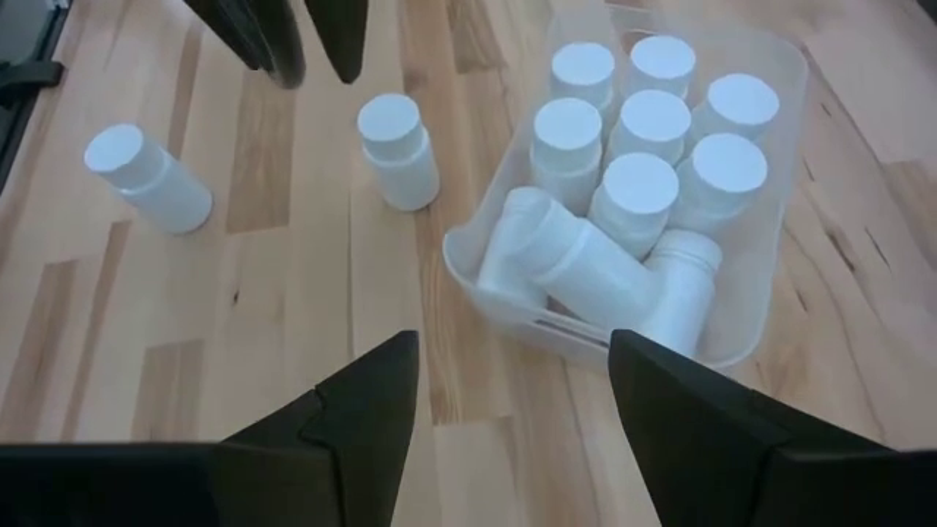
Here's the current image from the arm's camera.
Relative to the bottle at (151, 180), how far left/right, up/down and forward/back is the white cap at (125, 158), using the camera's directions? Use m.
left 0.005, up 0.010 and back 0.016
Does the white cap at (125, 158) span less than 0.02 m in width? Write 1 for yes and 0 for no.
0
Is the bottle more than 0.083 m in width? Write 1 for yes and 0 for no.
0
